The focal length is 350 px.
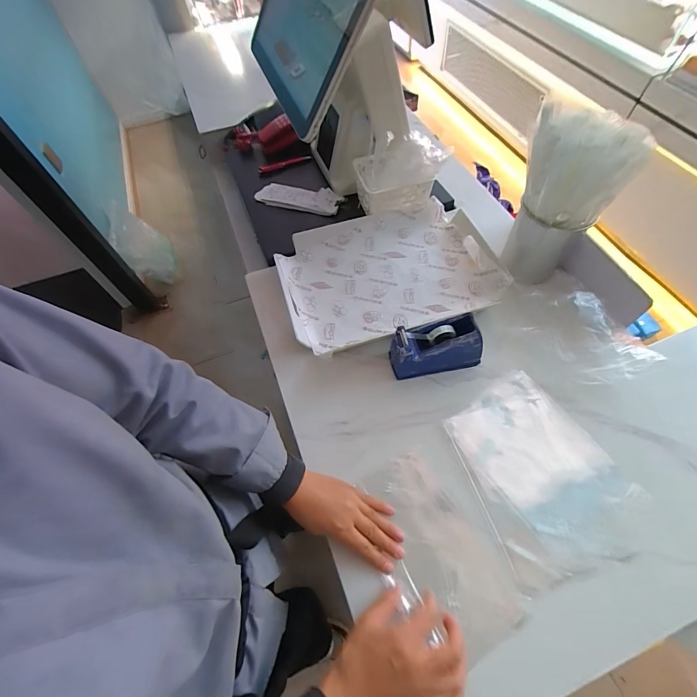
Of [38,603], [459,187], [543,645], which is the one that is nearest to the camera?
[38,603]

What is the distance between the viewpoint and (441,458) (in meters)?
0.50

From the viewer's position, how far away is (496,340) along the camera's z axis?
57.6 cm

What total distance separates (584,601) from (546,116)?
61.0 centimetres

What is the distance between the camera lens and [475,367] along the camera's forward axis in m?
0.56

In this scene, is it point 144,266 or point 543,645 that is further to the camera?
point 144,266

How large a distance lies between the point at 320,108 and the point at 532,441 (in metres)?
0.57

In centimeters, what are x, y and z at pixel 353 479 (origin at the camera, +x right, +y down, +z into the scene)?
(0.7, 18.4, 48.8)

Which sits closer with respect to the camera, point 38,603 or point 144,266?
point 38,603

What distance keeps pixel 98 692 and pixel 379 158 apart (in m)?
0.79

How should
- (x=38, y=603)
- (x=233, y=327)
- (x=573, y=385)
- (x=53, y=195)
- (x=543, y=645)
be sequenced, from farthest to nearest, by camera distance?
(x=233, y=327) → (x=53, y=195) → (x=573, y=385) → (x=543, y=645) → (x=38, y=603)

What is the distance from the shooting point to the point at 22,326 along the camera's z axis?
10.12 inches

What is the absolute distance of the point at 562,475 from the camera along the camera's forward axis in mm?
481

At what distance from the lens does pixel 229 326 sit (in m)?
1.69

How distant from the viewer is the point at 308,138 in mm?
546

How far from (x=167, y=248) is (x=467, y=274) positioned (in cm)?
168.2

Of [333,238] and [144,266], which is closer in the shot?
[333,238]

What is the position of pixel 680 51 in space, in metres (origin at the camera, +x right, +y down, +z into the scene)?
(1.284, -1.150, 1.343)

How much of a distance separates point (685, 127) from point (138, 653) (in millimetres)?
2125

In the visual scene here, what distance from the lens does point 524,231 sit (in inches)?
23.71

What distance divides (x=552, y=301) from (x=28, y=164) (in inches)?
61.74

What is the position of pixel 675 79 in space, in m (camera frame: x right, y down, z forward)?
(1.260, -1.037, 1.338)

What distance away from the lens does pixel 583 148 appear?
436 mm
